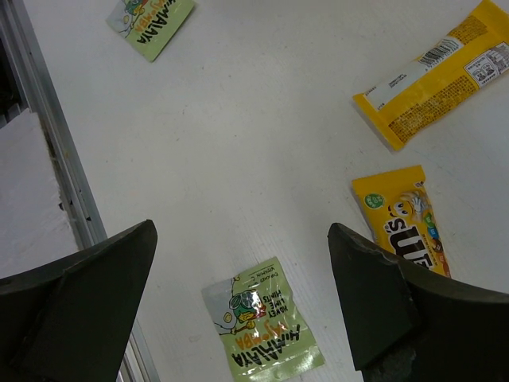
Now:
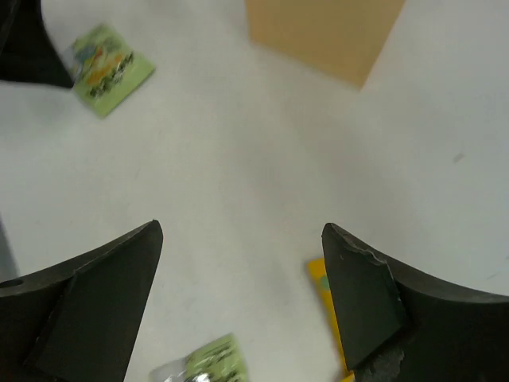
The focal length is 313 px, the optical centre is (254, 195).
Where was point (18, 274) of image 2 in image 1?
[95, 205]
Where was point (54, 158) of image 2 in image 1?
[115, 104]
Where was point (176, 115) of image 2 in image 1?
[218, 48]
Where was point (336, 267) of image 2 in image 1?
on the gripper
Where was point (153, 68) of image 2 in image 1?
[195, 4]
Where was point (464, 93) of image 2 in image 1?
out of view
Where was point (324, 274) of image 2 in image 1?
[372, 194]
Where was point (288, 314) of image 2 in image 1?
hidden
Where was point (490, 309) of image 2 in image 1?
on the gripper
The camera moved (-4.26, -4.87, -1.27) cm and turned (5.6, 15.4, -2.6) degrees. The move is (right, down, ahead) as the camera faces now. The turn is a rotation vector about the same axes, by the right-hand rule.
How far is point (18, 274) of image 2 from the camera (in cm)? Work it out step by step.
Match in image 1: (95, 205)
Lens distortion: small
With the camera's turn undone = (95, 205) rotated by (-5.6, -15.4, 2.6) degrees = (-34, 230)
Shift in x = -34 - 18 = -52 px
Pixels from centre = -34 - 254 = -288 px
Depth = (focal length * move right - pixels from centre * move ahead) / shift = (313 * (-4.26) - (-288) * (-1.27)) / (-52) = (-1333.38 - 365.76) / (-52) = -1699.14 / (-52) = 32.7 cm
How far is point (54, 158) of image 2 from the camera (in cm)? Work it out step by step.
Match in image 1: (115, 104)
Lens distortion: small
With the camera's turn undone = (115, 104) rotated by (-5.6, -15.4, 2.6) degrees = (8, 114)
Shift in x = 8 - 54 = -46 px
Pixels from centre = 8 - 254 = -246 px
Depth = (focal length * move right - pixels from centre * move ahead) / shift = (313 * (-4.26) - (-246) * (-1.27)) / (-46) = (-1333.38 - 312.42) / (-46) = -1645.8 / (-46) = 35.8 cm
